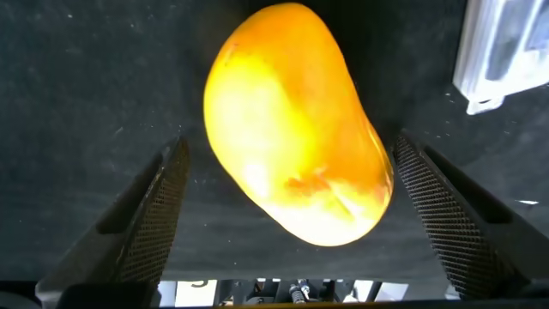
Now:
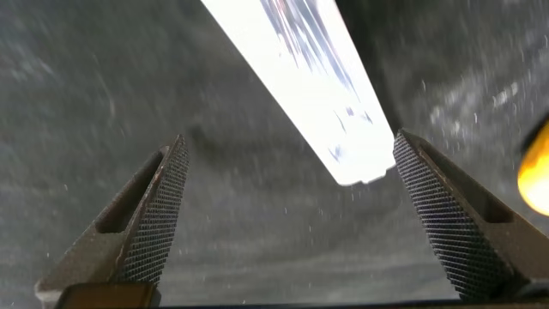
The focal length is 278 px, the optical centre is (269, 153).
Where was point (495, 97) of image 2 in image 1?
out of view
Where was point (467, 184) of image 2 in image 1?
on the gripper
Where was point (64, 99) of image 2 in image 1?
out of view
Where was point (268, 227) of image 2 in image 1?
hidden
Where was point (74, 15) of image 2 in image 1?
out of view
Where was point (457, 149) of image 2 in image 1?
out of view
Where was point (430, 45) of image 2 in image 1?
out of view
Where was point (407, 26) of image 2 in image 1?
out of view
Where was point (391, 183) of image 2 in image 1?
[491, 124]
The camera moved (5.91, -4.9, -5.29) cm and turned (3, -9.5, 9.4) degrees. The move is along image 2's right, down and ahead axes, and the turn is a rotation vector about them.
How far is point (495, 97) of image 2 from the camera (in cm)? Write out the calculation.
Match in image 1: out of view, so can't triangulate
Depth ≈ 13.8 cm
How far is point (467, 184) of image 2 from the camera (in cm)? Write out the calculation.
Match in image 1: it moves with the camera, so can't triangulate
Depth ≈ 8.5 cm
